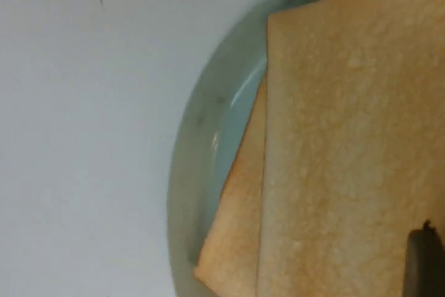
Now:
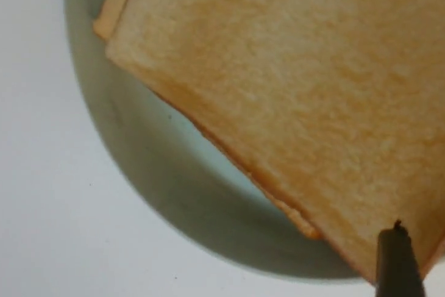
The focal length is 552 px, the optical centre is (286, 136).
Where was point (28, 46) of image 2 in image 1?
[138, 277]
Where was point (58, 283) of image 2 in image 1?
out of view
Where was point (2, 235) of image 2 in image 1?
out of view
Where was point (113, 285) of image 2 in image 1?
out of view
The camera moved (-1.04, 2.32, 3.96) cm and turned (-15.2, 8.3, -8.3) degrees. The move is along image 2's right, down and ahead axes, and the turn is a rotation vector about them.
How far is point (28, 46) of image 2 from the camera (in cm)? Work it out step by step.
In image 1: (138, 277)
Lens distortion: small
With the camera's turn undone = (138, 277) rotated by (15.2, -8.3, 8.3) degrees = (44, 102)
Disparity in y = 102 - 46 = 56 px
Pixels from centre = 102 - 136 = -34 px
Depth = (focal length × move down - pixels from centre × move ahead) / disparity = (552 × 2.32 - (-34) × 3.96) / 56 = (1280.64 - (-134.64)) / 56 = 1415.28 / 56 = 25.3 cm
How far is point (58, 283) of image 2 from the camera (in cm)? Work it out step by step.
In image 1: out of view, so can't triangulate
Depth ≈ 25.0 cm
